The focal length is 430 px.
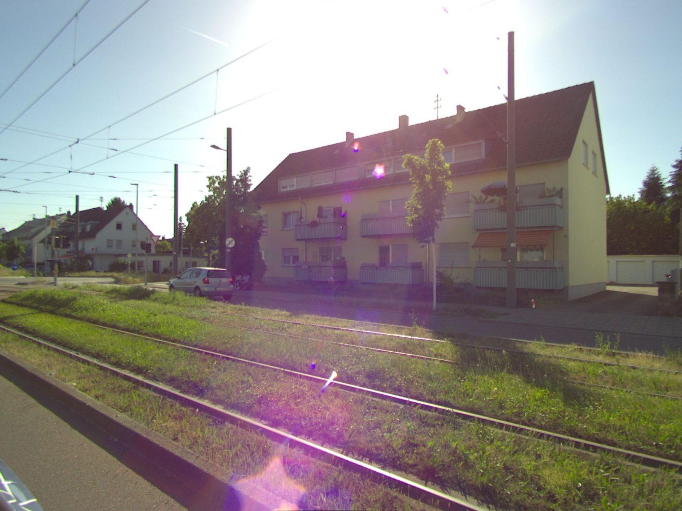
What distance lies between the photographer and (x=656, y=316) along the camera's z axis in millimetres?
13408

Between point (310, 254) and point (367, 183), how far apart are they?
670 cm

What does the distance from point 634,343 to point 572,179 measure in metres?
14.5

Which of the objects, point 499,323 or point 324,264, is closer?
point 499,323

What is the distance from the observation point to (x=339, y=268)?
92.4 feet

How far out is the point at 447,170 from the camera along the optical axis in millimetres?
14832

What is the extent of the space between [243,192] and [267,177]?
8.03 m

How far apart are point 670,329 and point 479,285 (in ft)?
35.1

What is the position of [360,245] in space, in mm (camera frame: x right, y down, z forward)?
(1256, -626, 27945)

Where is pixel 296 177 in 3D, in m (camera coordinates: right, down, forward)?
(-3.44, -5.77, 32.36)

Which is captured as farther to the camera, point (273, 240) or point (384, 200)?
point (273, 240)

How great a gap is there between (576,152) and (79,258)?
70.1 m

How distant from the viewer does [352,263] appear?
28299mm

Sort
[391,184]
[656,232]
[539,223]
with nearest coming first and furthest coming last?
[539,223], [391,184], [656,232]

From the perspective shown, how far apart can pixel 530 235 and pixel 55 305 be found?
19.4m

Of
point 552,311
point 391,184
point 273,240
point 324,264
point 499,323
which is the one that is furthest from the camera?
point 273,240

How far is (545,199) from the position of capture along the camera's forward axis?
19.7 metres

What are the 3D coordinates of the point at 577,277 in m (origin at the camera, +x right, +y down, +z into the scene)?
(11.75, 1.08, 21.48)

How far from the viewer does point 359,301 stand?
19539 mm

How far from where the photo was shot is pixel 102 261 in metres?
65.2

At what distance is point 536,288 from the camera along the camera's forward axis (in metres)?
19.8

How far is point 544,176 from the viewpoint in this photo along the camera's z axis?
68.9 feet

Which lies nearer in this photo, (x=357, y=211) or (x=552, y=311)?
(x=552, y=311)
